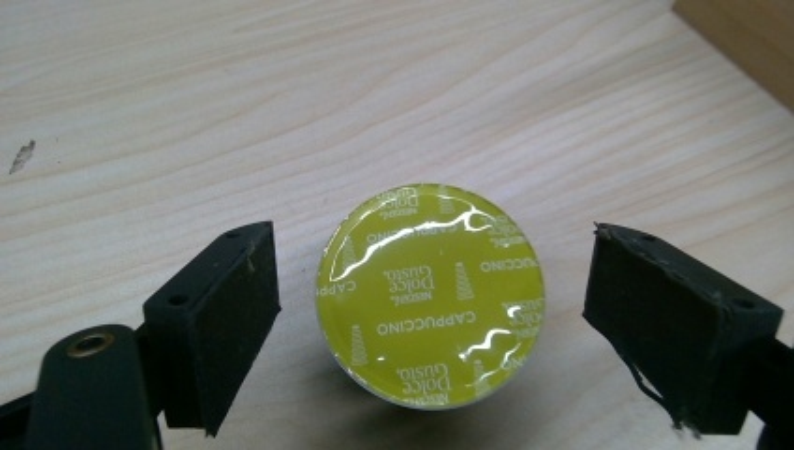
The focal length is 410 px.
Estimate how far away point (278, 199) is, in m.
0.15
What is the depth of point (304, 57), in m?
0.18
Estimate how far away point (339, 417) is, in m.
0.12
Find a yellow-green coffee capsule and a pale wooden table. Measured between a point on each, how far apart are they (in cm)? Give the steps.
Yellow-green coffee capsule: pixel (431, 293), depth ≈ 9.2 cm
Pale wooden table: pixel (283, 96), depth ≈ 17.3 cm
Gap across the image ≈ 9.0 cm
Depth gap = 17.3 − 9.2 = 8.1 cm
Straight-line distance = √(gap across the image² + depth gap²) = √(9.0² + 8.1²) = 12.1 cm
